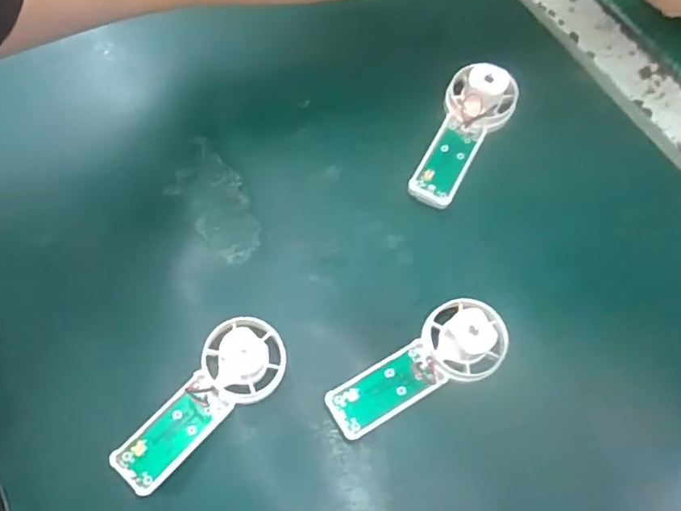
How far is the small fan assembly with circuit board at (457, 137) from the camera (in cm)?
34.4
